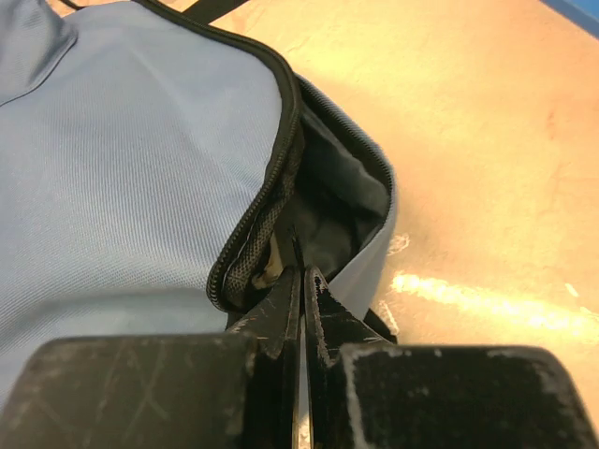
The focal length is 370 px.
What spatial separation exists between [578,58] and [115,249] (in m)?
0.323

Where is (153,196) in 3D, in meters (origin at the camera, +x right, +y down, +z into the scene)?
(-0.064, -0.014, 0.152)

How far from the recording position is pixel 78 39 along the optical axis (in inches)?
8.40

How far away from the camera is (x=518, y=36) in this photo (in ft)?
0.906

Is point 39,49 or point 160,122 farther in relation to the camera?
point 39,49

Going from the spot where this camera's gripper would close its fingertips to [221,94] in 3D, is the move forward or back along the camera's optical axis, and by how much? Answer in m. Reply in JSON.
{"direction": "forward", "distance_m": 0.024}

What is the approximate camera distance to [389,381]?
0.103ft

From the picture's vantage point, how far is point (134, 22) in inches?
8.38

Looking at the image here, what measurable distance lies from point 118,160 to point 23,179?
5.0 centimetres

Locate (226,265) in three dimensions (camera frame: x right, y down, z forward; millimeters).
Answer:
(-27, 12, 127)

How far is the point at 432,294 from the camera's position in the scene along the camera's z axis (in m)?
0.247

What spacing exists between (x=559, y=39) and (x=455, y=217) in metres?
0.156

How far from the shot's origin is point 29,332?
16.3cm

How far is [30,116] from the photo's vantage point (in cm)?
18.7

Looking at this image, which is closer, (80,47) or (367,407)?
(367,407)

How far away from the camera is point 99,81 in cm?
19.3

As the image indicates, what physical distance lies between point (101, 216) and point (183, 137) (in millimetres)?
49

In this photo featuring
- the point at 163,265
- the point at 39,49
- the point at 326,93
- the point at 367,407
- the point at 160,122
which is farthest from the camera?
the point at 326,93

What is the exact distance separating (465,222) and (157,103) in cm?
20.5

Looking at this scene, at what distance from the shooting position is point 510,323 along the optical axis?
9.14 inches

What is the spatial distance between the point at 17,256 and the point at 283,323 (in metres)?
0.139

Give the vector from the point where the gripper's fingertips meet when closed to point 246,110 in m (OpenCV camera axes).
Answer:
(-0.026, -0.071, 0.015)

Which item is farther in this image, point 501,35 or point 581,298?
point 501,35

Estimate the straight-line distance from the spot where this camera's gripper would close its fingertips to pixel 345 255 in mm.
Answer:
103

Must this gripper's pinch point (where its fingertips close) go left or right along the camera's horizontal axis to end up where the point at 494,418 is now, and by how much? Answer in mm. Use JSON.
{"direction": "right", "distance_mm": 17}

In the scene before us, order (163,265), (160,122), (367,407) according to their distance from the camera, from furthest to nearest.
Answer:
(160,122) → (163,265) → (367,407)

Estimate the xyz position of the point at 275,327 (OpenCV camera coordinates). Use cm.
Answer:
(-0.7, 2.2, 8.5)
